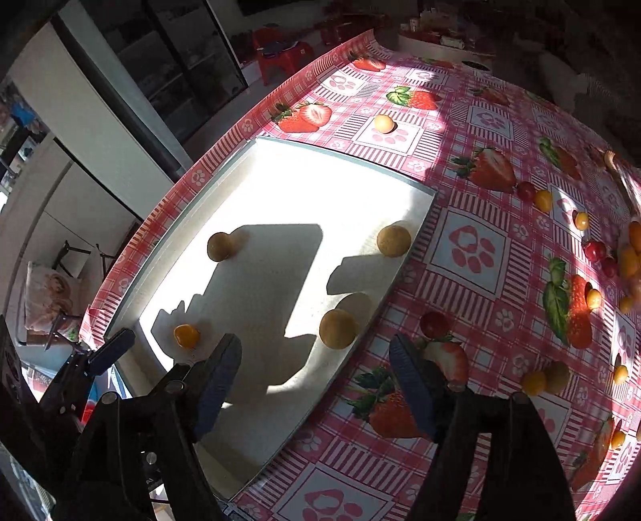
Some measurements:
> What is the range offset of the spot at (426, 460) behind the spot at (146, 417)?
7.1 cm
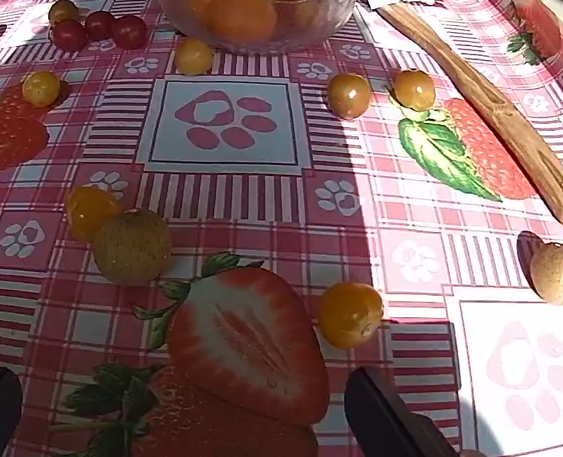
> What is the range offset of the spot at (284, 95) behind the spot at (529, 281)?
4.9 cm
